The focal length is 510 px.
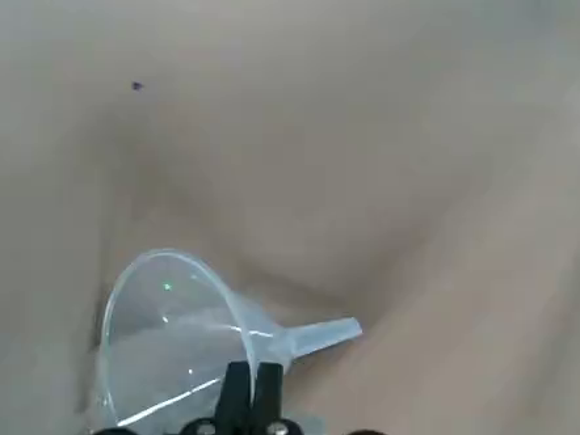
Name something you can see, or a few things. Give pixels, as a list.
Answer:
- clear glass funnel (173, 338)

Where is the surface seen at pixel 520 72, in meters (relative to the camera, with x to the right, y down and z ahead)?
(0.137, -0.086, 0.305)

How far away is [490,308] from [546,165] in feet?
0.332

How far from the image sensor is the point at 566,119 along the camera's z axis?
33.5 centimetres

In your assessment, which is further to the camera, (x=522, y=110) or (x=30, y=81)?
(x=522, y=110)

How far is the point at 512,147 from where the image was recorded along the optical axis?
31.5 cm

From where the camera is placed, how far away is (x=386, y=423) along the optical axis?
12.40 inches

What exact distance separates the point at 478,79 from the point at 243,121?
0.478ft

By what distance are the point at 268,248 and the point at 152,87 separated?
91 millimetres

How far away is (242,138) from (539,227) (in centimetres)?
22.9

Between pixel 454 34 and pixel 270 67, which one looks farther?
pixel 454 34

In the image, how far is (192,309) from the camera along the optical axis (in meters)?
0.222

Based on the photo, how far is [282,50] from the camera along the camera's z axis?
228mm

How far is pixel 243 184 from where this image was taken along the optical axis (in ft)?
0.764

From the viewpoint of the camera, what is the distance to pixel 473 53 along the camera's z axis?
28.3 cm

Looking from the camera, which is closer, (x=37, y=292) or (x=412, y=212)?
(x=37, y=292)

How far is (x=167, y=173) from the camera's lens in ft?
0.705

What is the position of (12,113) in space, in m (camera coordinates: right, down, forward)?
(-0.100, -0.037, 0.182)
